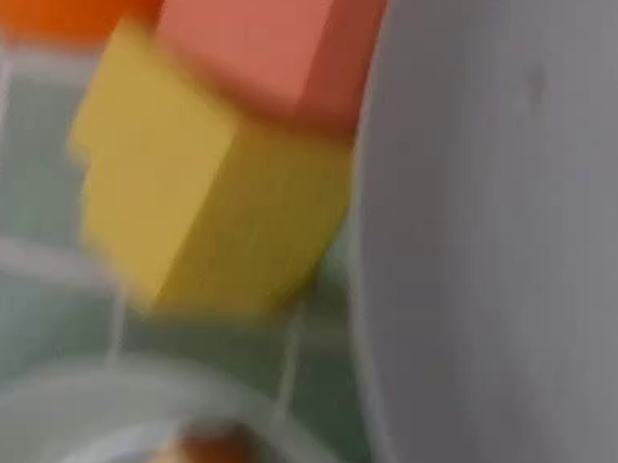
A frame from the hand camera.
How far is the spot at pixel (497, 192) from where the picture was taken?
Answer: Roughly 0.249 meters.
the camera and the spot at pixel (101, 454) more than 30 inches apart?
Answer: No.
